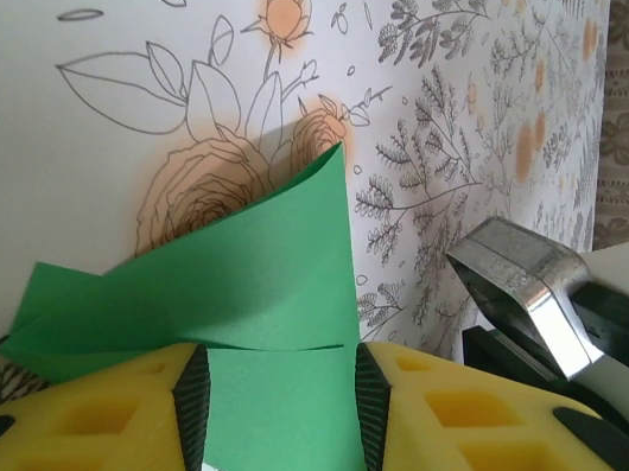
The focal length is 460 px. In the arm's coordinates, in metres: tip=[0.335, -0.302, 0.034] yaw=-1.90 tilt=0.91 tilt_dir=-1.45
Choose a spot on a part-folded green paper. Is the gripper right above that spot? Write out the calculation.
Part-folded green paper: at (254, 286)
Going straight down, the gripper lands at: (231, 342)
Error right in the image ≈ 0.006 m
Error up in the image ≈ 0.011 m
Image right, in the arm's axes = (cos(yaw), sin(yaw)) = (cos(-1.90), sin(-1.90)) = (-0.323, -0.946)
Image up, in the arm's axes = (-sin(yaw), cos(yaw)) = (0.946, -0.323)
Move = error right × image right + error up × image up = 0.006 × (-0.323, -0.946) + 0.011 × (0.946, -0.323) = (0.008, -0.009) m
New position = tip + move = (0.335, -0.302) + (0.008, -0.009) = (0.343, -0.311) m
Length of the move = √(0.008² + (-0.009)²) = 0.012 m
Lined up (within 0.02 m)? 0.012 < 0.02, so yes
